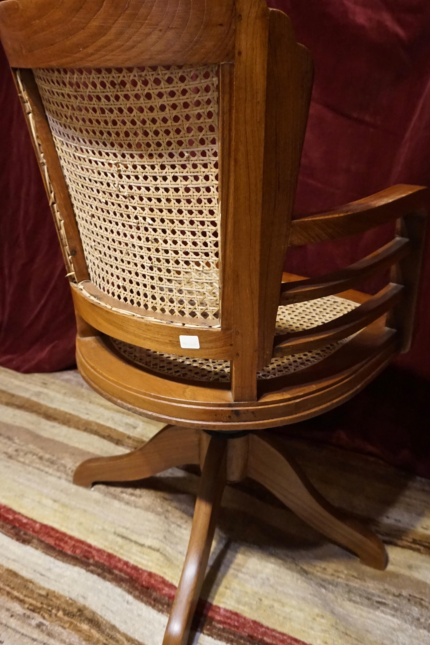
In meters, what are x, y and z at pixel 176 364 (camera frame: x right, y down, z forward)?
(-0.05, 0.06, 0.70)

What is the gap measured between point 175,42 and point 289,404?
0.40 metres

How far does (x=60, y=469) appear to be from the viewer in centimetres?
116

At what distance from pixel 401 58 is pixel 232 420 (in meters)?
0.75

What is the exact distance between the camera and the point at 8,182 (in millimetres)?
1318

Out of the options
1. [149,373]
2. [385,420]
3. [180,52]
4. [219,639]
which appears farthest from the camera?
[385,420]

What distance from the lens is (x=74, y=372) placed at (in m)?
1.51

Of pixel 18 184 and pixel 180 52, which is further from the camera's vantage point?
pixel 18 184

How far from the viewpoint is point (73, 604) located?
88 cm

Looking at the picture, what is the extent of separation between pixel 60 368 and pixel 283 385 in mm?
1053

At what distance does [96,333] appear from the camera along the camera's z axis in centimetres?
75

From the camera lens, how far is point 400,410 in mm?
1135

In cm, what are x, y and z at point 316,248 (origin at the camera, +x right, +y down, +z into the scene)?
(23, -17, 110)

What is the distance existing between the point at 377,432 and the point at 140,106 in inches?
37.9

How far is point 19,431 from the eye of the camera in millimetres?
1282

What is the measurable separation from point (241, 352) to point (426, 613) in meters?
0.67

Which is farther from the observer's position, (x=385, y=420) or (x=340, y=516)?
(x=385, y=420)

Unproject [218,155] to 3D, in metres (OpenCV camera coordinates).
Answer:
(0.00, -0.16, 0.47)

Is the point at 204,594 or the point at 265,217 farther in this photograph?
the point at 204,594

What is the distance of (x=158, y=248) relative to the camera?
57 centimetres

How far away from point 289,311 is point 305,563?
509mm

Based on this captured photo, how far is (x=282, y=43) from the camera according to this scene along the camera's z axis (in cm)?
41

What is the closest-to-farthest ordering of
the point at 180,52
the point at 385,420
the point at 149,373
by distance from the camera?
the point at 180,52 → the point at 149,373 → the point at 385,420
